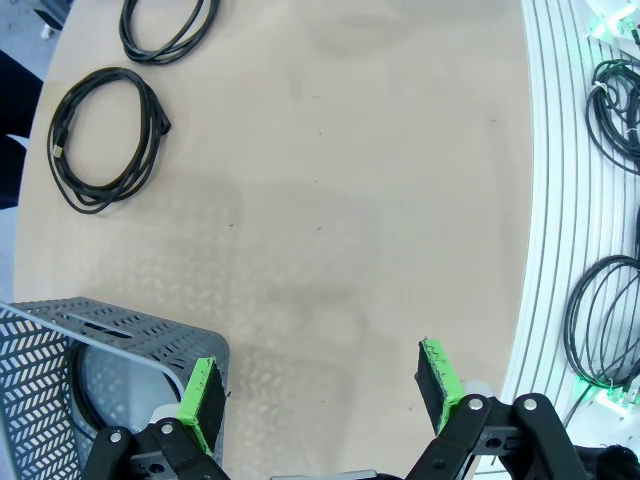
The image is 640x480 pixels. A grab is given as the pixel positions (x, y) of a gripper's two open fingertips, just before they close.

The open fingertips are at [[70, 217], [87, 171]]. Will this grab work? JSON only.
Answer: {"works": true}

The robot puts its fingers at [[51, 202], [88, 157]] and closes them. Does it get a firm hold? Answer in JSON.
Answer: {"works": true}

